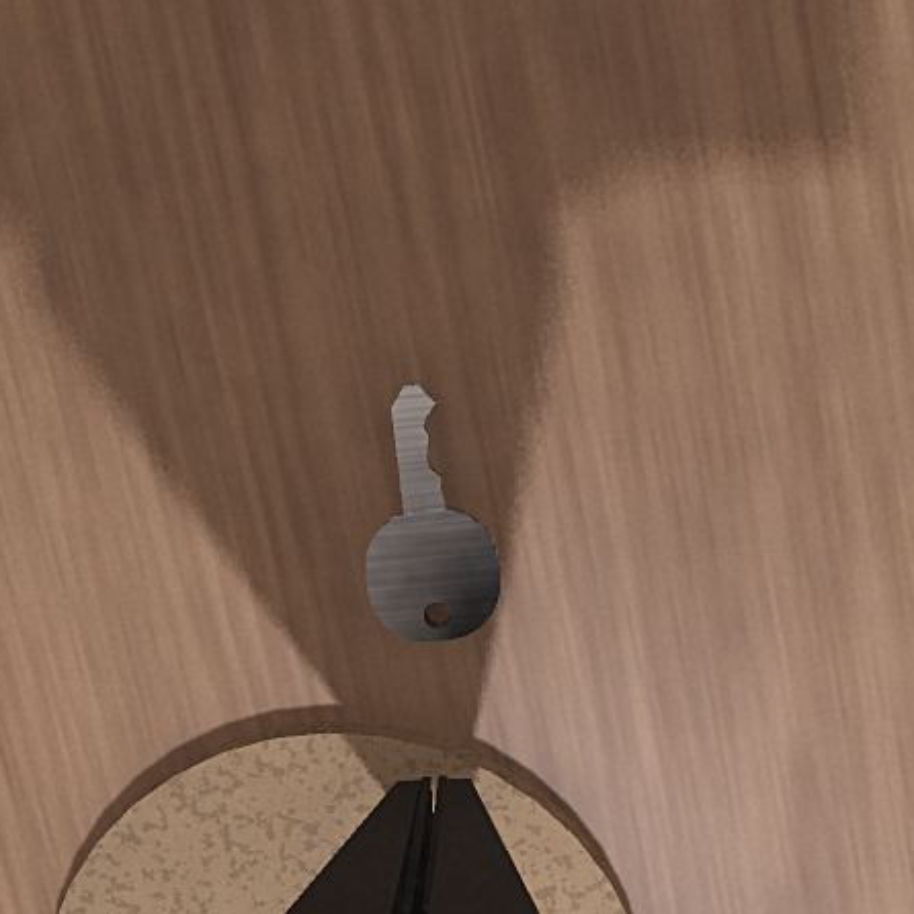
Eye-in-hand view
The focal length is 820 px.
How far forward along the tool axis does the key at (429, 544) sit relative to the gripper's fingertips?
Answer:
0.8 centimeters
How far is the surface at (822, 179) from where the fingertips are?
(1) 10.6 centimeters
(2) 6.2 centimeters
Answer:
(1)
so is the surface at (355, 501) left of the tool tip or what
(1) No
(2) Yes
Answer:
(2)
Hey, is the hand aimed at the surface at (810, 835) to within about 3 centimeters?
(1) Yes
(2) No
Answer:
(2)
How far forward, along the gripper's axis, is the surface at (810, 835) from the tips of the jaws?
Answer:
0.9 centimeters
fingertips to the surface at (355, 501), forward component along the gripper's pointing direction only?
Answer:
1.2 centimeters
